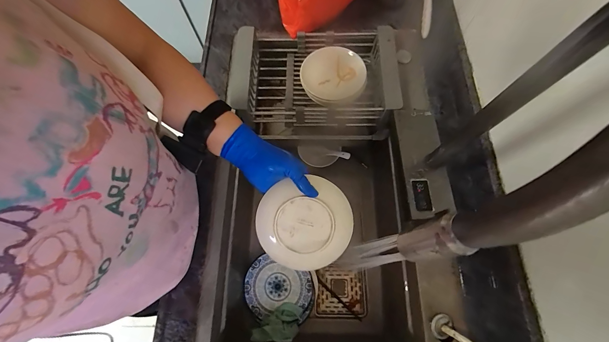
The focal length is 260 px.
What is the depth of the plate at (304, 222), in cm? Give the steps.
Opposite edges: (255, 222), (353, 222)
Real span ≈ 15.1 cm
Span in pixels = 353 - 255 = 98 px
Distance = focal length × real span / span in pixels = 260 × 15.1 / 98 = 40.1 cm
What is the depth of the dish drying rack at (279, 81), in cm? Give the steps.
Opposite edges: (226, 87), (401, 87)
Real span ≈ 41.7 cm
Span in pixels = 401 - 226 = 175 px
Distance = focal length × real span / span in pixels = 260 × 41.7 / 175 = 62.0 cm
